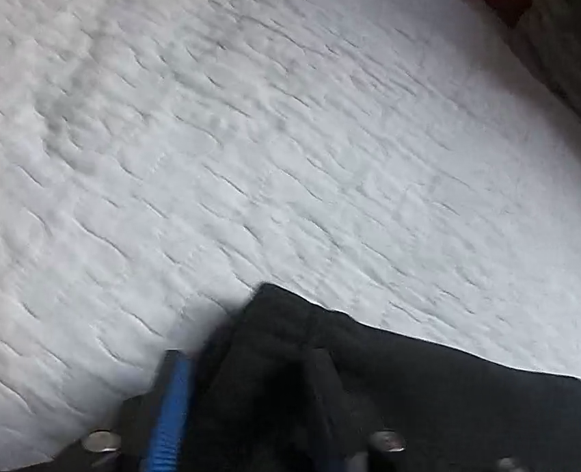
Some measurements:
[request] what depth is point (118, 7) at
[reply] 192 millimetres
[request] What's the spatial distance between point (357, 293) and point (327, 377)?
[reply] 72 millimetres
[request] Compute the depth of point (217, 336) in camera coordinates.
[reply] 147 millimetres
